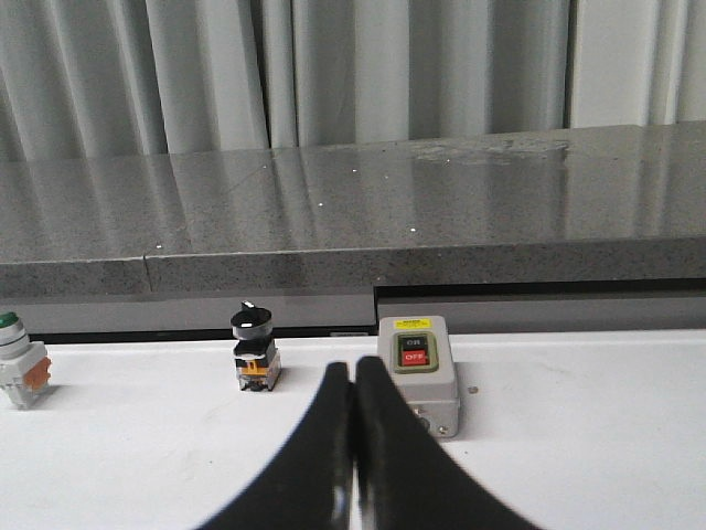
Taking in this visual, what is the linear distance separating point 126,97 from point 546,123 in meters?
0.875

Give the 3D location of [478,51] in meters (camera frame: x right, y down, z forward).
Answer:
(0.251, -0.390, 1.064)

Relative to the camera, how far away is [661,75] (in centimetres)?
101.6

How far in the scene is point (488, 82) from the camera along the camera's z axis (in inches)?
42.48

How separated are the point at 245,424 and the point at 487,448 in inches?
7.32

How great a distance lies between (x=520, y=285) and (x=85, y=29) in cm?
104.1

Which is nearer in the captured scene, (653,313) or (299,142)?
(653,313)

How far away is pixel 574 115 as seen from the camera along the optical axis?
42.06 inches

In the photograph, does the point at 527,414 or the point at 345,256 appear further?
the point at 345,256

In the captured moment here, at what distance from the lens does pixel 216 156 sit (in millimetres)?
1061

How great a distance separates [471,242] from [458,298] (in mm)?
61

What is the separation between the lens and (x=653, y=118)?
3.439 ft

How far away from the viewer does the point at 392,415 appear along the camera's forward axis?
0.087 metres

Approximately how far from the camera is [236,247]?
542 millimetres

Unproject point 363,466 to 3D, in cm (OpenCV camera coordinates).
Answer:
(0.2, 3.5, 8.9)

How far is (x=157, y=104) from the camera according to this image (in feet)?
3.794

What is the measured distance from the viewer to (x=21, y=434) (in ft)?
1.449

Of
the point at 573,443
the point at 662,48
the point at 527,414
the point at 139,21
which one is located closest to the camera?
the point at 573,443

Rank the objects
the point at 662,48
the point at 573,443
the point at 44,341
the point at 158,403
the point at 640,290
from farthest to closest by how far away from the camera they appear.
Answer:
the point at 662,48, the point at 44,341, the point at 640,290, the point at 158,403, the point at 573,443

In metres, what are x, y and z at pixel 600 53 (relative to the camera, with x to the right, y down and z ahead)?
(0.468, -0.369, 1.020)

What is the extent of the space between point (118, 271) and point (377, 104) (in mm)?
738

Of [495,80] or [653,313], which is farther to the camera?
[495,80]

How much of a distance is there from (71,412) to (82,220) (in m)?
0.299
